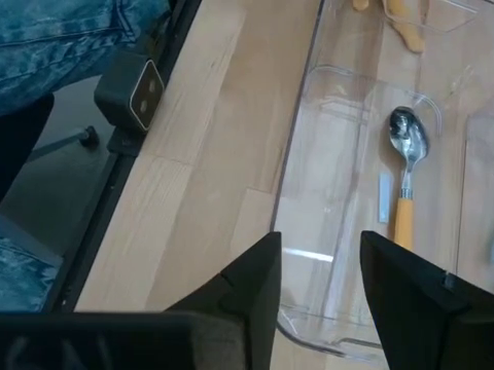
### Where, right or left, would the orange plastic handle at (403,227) be in a top-bottom flipped copy of the picture?
right

### If the gripper slid straight sideways into the orange plastic handle, which side of the orange plastic handle, as the camera sees it, would not take the hit, right or left?
right

